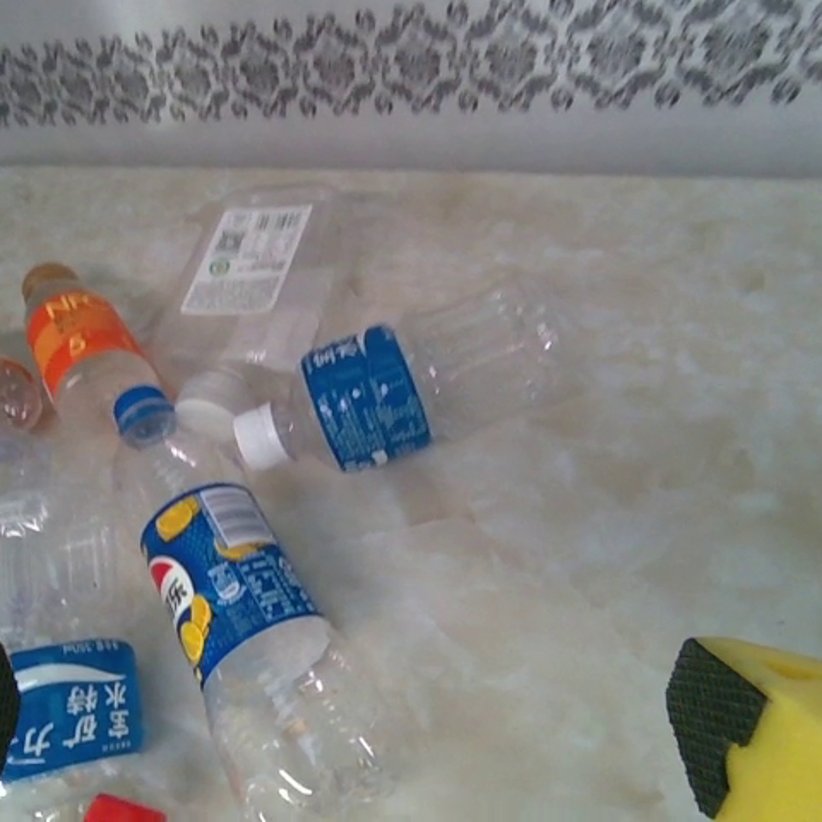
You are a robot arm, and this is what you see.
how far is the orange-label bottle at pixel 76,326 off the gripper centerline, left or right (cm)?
Roughly 15.0 centimeters left.
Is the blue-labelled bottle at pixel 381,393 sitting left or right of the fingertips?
Hmm, right.
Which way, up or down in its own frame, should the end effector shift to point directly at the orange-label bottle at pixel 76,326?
In the tool frame, the vertical direction toward the orange-label bottle at pixel 76,326 is down.
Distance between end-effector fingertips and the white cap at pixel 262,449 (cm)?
Approximately 23.5 centimeters.
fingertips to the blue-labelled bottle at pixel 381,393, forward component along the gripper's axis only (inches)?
8.2 inches more.
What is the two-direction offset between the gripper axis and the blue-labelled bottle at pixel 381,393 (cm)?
It's 1.8 centimeters right and 4.9 centimeters down in the gripper's frame.
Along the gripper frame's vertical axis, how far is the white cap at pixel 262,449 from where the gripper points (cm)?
The TCP, moving up or down in the gripper's frame to center on the white cap at pixel 262,449, needs to go 8.2 centimeters down.
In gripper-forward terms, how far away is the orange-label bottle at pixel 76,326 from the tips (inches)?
I'd say 11.8 inches.
